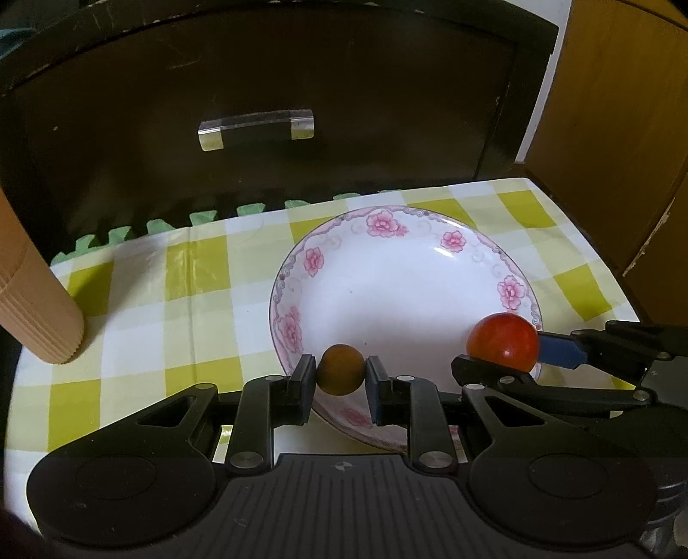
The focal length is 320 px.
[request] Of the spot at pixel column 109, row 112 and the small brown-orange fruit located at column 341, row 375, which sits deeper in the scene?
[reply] The spot at pixel column 109, row 112
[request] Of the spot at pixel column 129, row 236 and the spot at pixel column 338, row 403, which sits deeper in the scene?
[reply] The spot at pixel column 129, row 236
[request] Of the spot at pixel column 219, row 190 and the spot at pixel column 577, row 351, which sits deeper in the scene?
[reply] The spot at pixel column 219, row 190
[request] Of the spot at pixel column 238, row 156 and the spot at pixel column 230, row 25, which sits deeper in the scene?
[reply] The spot at pixel column 238, row 156
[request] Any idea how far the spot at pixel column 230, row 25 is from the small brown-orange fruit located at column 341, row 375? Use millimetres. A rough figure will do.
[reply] 234 millimetres
